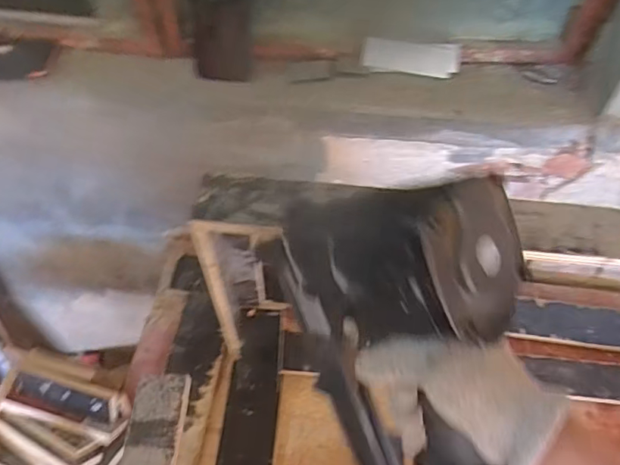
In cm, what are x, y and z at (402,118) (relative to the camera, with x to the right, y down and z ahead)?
(12.2, -15.1, 68.9)

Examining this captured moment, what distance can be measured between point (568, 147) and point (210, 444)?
2.140ft

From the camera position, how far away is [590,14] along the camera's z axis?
25.80 inches

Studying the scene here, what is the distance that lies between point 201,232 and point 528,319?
23.37 inches

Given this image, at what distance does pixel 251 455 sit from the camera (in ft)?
2.423

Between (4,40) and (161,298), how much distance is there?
0.450 meters

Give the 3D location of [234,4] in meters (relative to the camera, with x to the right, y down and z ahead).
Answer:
(-0.098, -0.295, 0.674)

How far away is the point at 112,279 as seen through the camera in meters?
1.108

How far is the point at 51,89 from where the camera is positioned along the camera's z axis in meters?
0.724

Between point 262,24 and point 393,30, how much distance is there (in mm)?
182

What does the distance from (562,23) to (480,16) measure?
104mm

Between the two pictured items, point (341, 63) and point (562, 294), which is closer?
point (341, 63)

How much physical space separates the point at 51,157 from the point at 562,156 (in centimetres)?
76.3

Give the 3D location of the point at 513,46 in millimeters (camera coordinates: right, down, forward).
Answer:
(277, -253, 706)

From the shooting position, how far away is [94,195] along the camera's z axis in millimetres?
899

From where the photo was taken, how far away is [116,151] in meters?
0.801

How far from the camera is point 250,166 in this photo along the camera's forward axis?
2.521 ft

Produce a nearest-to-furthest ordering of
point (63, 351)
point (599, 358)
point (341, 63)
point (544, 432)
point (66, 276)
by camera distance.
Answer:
point (544, 432)
point (341, 63)
point (599, 358)
point (66, 276)
point (63, 351)

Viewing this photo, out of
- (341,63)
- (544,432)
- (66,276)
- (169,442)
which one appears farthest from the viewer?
(66,276)

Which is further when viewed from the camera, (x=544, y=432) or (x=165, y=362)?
(x=165, y=362)

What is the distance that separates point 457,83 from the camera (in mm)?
694

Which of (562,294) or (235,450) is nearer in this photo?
(235,450)

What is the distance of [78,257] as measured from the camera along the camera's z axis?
105.6 centimetres
